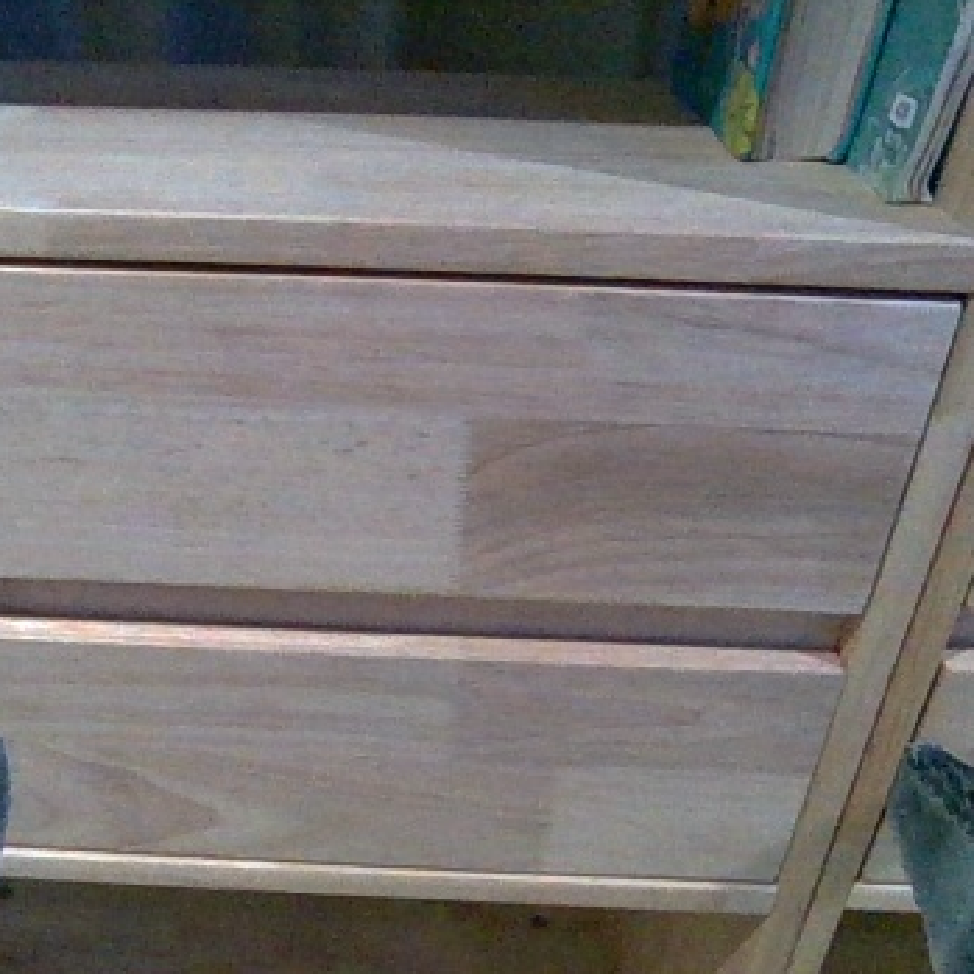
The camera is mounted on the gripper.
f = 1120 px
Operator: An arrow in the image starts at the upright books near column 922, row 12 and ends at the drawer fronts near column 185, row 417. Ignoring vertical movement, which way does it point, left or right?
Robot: left
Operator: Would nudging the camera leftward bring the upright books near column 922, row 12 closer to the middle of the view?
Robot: no
